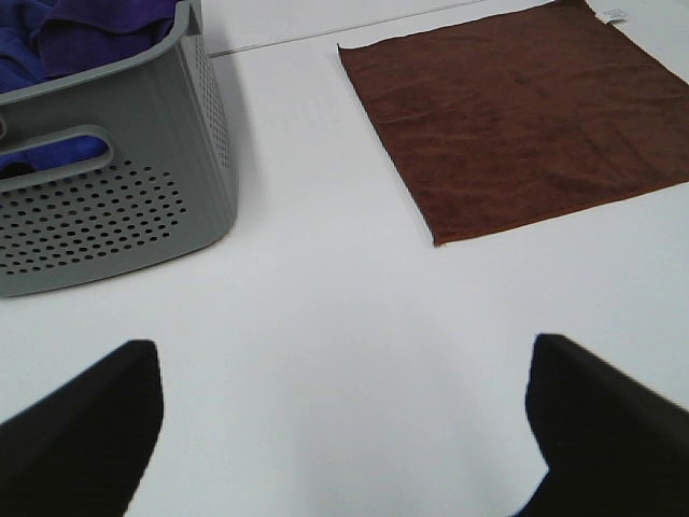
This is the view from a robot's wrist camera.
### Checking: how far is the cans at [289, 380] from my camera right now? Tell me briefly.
I can't find the cans in this picture.

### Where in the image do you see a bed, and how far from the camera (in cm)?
I can't spot any bed.

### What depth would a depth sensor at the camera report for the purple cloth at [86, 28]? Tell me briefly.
49.7 centimeters or so.

